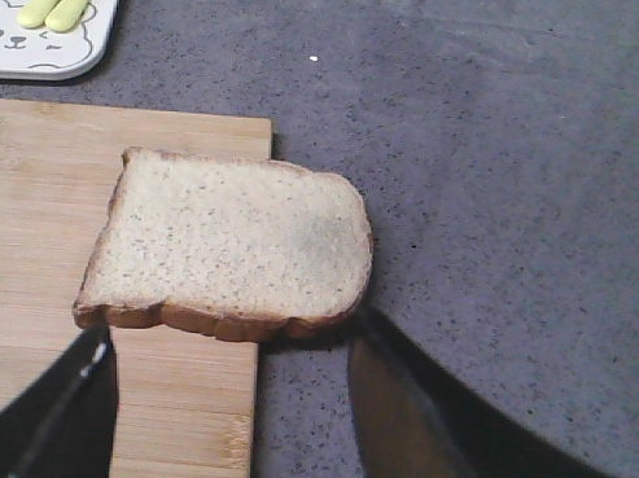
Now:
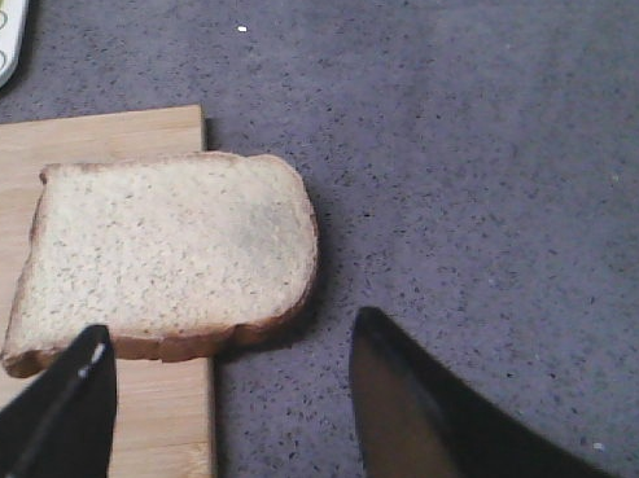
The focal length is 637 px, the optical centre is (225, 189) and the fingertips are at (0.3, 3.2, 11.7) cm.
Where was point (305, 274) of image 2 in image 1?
[358, 285]
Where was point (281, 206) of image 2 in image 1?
[341, 221]
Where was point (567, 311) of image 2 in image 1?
[590, 365]
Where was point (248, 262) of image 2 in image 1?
[306, 264]
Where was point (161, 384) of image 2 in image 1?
[213, 358]
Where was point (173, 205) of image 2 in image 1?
[242, 202]
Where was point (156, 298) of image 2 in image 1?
[219, 281]
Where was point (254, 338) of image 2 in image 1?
[303, 334]
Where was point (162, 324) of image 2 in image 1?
[224, 304]
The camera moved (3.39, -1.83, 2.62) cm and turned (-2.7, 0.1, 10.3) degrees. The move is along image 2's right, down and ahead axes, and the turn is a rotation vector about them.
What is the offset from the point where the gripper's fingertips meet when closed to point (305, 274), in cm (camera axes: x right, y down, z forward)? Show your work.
In image 1: (358, 285)
Lens distortion: small
Without the rotation = (358, 285) rotated by (2.7, -0.1, -10.3) degrees = (368, 230)
Shift in x = 368 − 305 = 63 px
Pixels from centre = 368 − 225 = 143 px
Depth = (focal length × move right − pixels from centre × move ahead) ÷ shift = (637 × 3.39 − 143 × 2.62) ÷ 63 = (2159.43 − 374.66) ÷ 63 = 1784.77 ÷ 63 = 28.3 cm
Right of the camera = (x − centre x) × depth ÷ focal length = (305 − 225) × 28.3 ÷ 637 = 3.6 cm
Down from the camera = (y − centre y) × depth ÷ focal length = (274 − 189) × 28.3 ÷ 637 = 3.8 cm
Offset = (right, down, depth) − fingertips = (3.6, 3.8, 28.3) − (0.3, 3.2, 11.7) = (3.3, 0.6, 16.6) cm
Is that point where the fingertips would close? no
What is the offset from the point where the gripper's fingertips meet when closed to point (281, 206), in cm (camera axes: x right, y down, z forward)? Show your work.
In image 1: (341, 221)
Lens distortion: small
Without the rotation = (341, 221) rotated by (2.7, -0.1, -10.3) degrees = (341, 170)
Shift in x = 341 − 281 = 60 px
Pixels from centre = 341 − 225 = 116 px
Depth = (focal length × move right − pixels from centre × move ahead) ÷ shift = (637 × 3.39 − 116 × 2.62) ÷ 60 = (2159.43 − 303.92) ÷ 60 = 1855.51 ÷ 60 = 30.9 cm
Right of the camera = (x − centre x) × depth ÷ focal length = (281 − 225) × 30.9 ÷ 637 = 2.7 cm
Down from the camera = (y − centre y) × depth ÷ focal length = (206 − 189) × 30.9 ÷ 637 = 0.8 cm
Offset = (right, down, depth) − fingertips = (2.7, 0.8, 30.9) − (0.3, 3.2, 11.7) = (2.4, -2.4, 19.2) cm
Is that point where the fingertips would close? no
